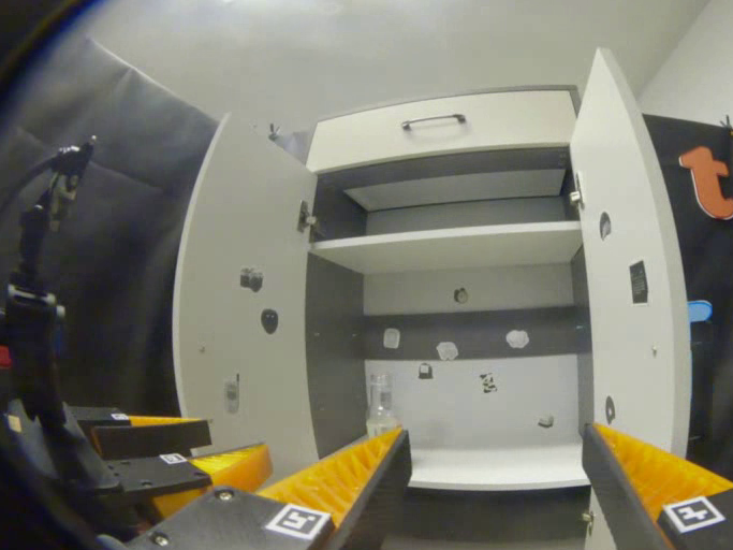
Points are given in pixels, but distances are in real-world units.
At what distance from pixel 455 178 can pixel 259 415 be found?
0.596 m

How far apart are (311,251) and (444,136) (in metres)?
0.331

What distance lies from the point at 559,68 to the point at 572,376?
222.0 centimetres

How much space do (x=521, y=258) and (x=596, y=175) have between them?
335 mm

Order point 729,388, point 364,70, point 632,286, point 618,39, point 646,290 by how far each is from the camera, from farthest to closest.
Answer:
point 364,70
point 618,39
point 729,388
point 632,286
point 646,290

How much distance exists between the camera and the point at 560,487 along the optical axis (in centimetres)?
40.4

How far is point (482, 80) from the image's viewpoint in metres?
1.931

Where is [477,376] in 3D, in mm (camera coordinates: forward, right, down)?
(745, 249, 273)

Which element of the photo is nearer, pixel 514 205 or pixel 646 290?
pixel 646 290

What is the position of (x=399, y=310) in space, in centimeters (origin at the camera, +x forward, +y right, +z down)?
(83.4, 8.0, 9.9)

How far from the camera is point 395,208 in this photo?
0.864 metres

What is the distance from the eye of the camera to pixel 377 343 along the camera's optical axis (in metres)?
0.834

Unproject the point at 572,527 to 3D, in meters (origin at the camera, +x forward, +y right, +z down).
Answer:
(0.489, 0.405, 0.687)

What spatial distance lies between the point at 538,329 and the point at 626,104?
0.626 meters

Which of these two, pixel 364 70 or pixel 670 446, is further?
pixel 364 70

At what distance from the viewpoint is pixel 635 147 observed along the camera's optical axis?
0.212 meters

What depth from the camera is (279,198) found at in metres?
0.524

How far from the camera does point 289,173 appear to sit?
0.543 meters

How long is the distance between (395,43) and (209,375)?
88.78 inches

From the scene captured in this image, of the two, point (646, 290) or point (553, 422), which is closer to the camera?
point (646, 290)

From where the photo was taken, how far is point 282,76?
2018 millimetres

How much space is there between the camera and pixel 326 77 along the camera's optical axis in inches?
81.32

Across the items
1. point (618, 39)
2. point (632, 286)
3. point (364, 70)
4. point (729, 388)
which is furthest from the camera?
point (364, 70)
